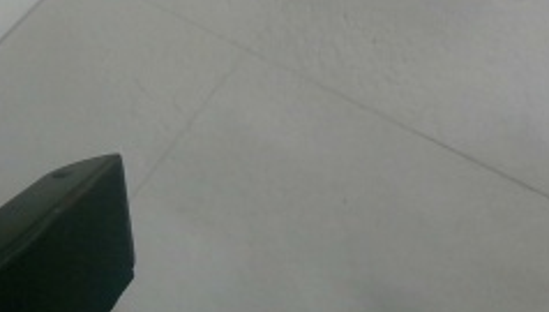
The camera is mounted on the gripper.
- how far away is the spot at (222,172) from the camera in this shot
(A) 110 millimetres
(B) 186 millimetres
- B
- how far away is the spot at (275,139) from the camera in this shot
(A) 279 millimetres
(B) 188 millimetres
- B
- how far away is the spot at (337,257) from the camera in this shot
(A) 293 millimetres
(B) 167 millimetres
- B
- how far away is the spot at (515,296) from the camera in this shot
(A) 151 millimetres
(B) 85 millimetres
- A
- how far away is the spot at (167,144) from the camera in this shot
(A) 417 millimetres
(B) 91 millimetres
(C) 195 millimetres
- C
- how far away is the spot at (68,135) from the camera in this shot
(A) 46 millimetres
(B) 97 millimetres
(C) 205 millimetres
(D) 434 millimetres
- C
